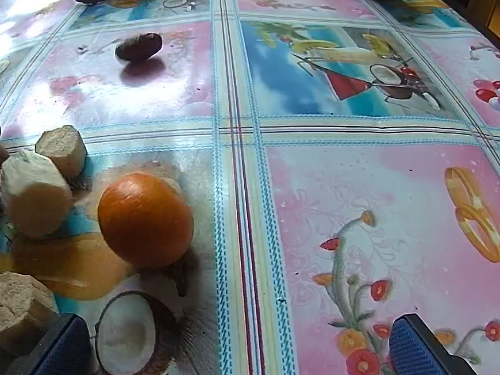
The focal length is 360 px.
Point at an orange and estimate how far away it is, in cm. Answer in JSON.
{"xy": [144, 218], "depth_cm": 10.6}
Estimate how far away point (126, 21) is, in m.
0.256
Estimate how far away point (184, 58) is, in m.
0.210
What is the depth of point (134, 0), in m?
0.291
